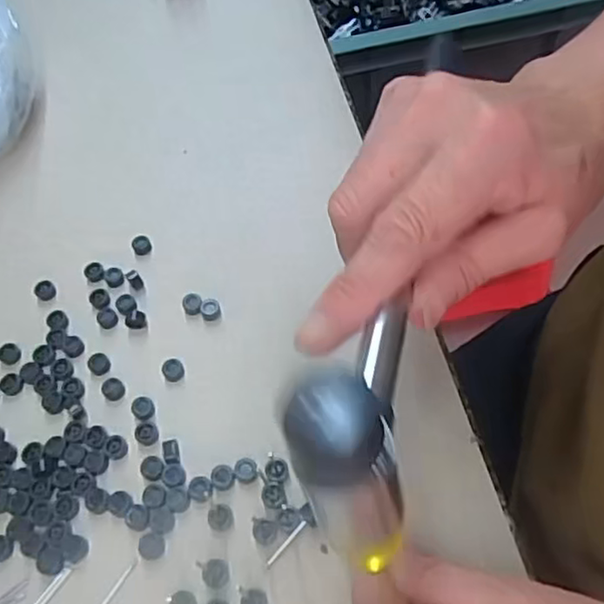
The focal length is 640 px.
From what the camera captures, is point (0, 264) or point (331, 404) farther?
point (0, 264)

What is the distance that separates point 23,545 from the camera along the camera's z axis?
255 millimetres

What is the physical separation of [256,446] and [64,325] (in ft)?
0.355

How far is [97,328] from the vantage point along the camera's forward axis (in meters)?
0.299

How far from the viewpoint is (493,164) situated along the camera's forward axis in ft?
0.612

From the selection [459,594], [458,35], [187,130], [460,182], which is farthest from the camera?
[458,35]

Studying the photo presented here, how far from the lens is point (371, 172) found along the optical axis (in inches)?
8.02

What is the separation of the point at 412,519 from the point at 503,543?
3.3 cm

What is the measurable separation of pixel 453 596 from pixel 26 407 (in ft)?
0.612

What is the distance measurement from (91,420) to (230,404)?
5.8 centimetres

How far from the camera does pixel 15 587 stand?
25.0 centimetres

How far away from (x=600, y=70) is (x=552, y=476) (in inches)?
6.79

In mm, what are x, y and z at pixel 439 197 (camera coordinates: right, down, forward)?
(41, -32, 187)

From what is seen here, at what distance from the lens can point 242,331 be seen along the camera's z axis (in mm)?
293

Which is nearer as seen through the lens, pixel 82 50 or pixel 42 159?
pixel 42 159

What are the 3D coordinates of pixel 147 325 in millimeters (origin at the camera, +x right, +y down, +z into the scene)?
(-71, 9, 300)

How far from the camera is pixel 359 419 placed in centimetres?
14.9

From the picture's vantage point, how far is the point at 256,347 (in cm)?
28.9

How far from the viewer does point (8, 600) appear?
0.814ft

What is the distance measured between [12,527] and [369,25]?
20.11 inches

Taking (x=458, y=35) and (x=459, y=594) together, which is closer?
(x=459, y=594)

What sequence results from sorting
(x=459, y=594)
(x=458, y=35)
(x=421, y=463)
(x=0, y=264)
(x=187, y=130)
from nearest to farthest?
(x=459, y=594) → (x=421, y=463) → (x=0, y=264) → (x=187, y=130) → (x=458, y=35)

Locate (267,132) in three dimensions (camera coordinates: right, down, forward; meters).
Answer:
(-0.020, -0.099, 0.360)
